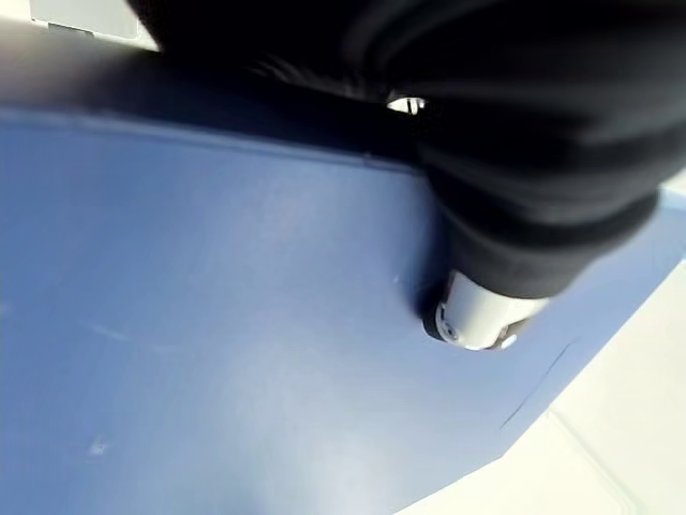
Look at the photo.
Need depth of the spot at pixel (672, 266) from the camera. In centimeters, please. It's roughly 13.5 cm from the lens.
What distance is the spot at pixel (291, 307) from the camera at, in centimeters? Maybe 7.2 cm.
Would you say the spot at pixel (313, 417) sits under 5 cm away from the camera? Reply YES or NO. NO
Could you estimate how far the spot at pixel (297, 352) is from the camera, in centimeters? Somewhere near 8.1 cm.
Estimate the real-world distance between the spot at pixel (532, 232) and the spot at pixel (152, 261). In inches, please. Close to 2.7 in.
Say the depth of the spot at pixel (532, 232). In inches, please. 2.4 in.
